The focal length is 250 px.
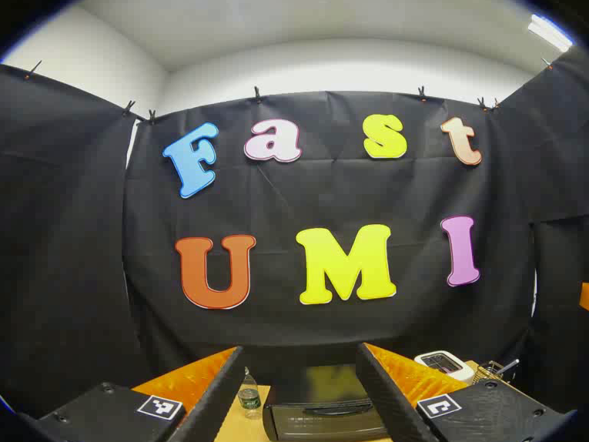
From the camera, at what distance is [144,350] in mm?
727

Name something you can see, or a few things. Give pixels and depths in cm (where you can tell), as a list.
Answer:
- electric oven (323,410): 33.2 cm
- wire basket (491,370)
- white toaster (443,363): 46.3 cm
- small water bottle (249,397)

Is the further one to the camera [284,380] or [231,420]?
[284,380]

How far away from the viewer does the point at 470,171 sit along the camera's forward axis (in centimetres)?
83.0

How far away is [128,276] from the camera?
0.78 meters

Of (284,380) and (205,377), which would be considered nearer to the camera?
(205,377)

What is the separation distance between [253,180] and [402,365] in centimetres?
87.7

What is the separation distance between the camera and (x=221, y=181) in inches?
35.81

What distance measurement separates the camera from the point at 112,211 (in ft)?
2.49

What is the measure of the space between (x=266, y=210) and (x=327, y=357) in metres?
0.63

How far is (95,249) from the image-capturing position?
662mm

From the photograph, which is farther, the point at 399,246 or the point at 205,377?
the point at 399,246

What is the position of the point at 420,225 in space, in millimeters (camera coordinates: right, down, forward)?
(465, 10, 825)

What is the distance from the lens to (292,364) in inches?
28.22

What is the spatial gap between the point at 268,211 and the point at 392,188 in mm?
477

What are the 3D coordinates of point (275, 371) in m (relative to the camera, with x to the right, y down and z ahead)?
(-0.074, 0.596, 0.712)

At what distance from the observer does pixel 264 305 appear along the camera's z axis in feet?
2.59

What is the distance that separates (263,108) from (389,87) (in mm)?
651
